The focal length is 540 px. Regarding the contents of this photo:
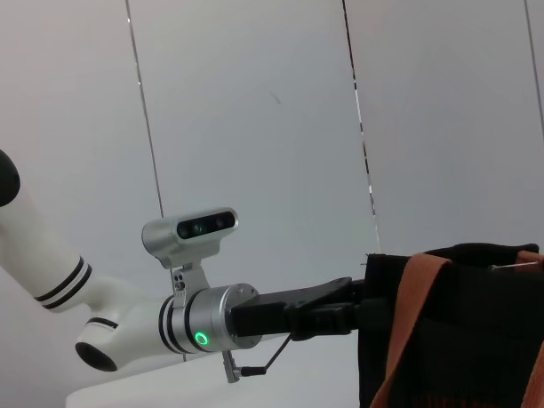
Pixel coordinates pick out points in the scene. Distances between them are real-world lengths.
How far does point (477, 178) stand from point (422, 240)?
17.7 cm

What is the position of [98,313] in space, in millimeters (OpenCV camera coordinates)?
(-182, 115, 568)

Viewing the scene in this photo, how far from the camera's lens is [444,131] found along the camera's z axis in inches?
32.73

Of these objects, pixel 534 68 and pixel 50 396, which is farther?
pixel 50 396

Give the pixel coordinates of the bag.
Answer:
(464, 336)

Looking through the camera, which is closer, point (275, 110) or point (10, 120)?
point (10, 120)

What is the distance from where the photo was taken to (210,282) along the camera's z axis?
92.5 centimetres

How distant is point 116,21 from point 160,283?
433 mm

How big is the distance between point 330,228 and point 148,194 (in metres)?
0.340

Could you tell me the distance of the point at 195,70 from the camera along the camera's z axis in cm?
92.5

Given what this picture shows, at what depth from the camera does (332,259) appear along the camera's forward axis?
1005 mm

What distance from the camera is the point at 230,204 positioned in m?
0.940

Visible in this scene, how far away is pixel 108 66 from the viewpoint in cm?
87.6

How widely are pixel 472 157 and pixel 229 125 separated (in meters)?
0.404

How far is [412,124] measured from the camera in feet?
2.942

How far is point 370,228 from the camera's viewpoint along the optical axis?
3.393 feet

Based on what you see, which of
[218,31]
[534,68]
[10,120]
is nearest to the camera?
[534,68]

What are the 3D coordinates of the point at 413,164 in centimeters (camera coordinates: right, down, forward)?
(23.9, -6.8, 91.0)
